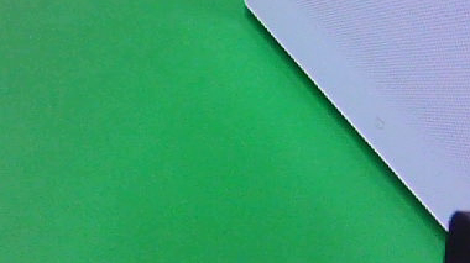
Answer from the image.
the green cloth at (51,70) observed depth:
0.49 metres
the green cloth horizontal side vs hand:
left
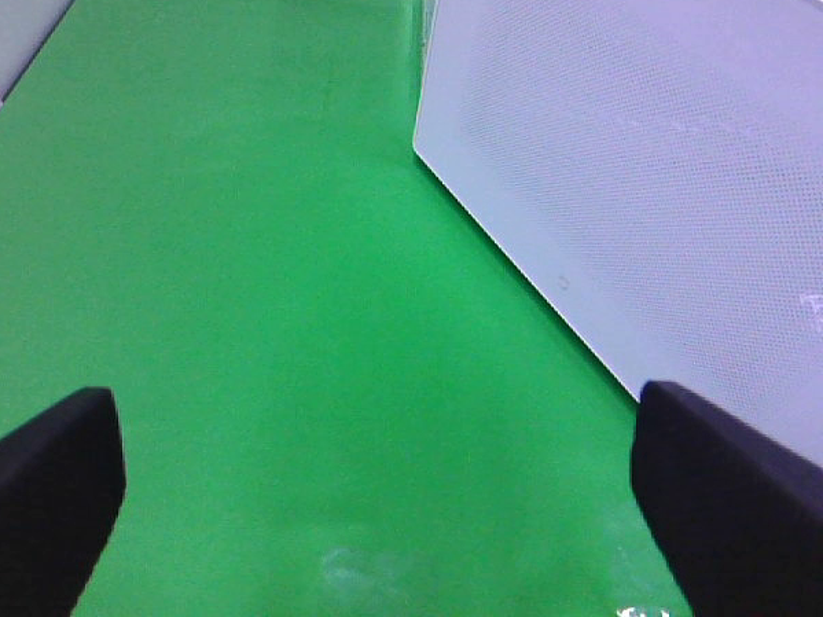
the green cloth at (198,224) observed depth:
0.49 metres
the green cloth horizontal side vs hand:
left
